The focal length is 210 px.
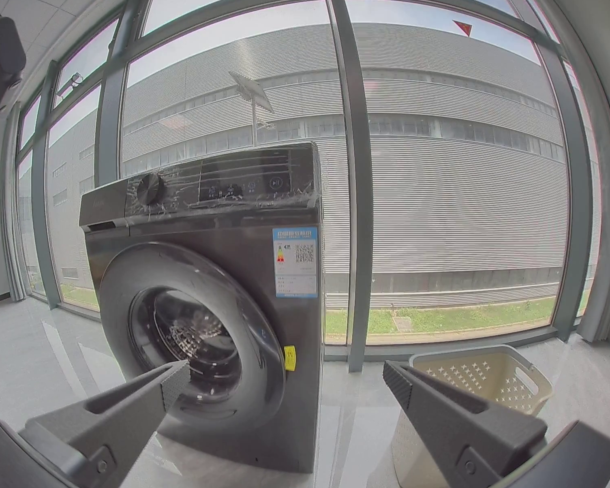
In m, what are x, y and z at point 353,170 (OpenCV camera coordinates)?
(0.193, -0.290, 0.810)

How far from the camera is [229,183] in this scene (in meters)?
0.306

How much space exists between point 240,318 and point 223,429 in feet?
1.214

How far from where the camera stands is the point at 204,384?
0.431 meters

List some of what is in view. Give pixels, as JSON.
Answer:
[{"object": "basket", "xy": [491, 375]}, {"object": "glass", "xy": [188, 339]}]

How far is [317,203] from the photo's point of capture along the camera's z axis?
302 mm

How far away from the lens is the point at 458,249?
35.03 inches

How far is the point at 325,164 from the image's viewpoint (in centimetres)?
93.1

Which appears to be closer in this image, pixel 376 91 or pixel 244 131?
pixel 376 91

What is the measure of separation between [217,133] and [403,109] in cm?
88.4

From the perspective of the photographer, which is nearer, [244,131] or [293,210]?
[293,210]

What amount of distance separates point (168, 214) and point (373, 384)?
3.258 ft

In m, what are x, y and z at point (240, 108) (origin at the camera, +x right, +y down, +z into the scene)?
(-0.307, -0.690, 0.927)

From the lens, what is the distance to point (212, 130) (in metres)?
0.953

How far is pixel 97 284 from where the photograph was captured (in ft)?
1.250

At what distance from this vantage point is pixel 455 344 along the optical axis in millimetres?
964

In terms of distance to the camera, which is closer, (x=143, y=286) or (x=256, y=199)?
(x=256, y=199)

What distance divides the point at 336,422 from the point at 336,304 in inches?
19.95
